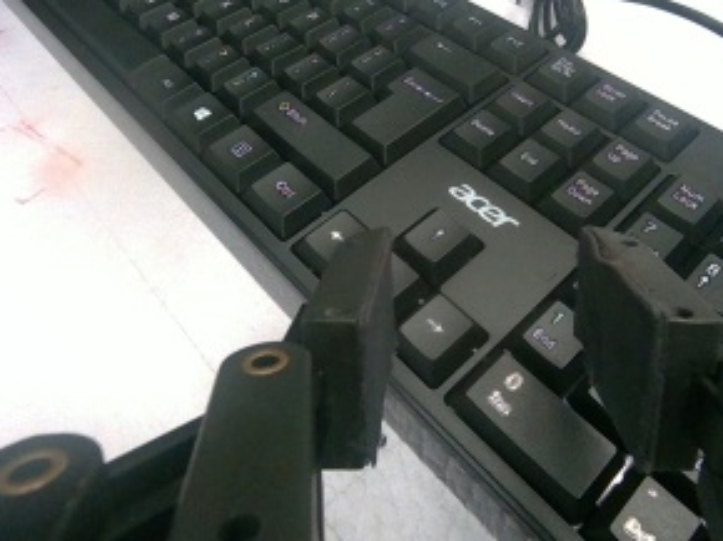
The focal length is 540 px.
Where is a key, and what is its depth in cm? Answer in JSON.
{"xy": [517, 415], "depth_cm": 11.7}
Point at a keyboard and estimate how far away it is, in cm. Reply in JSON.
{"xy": [347, 100], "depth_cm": 17.7}
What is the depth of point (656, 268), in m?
0.082
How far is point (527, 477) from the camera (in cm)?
11.3
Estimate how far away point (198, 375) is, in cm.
14.3
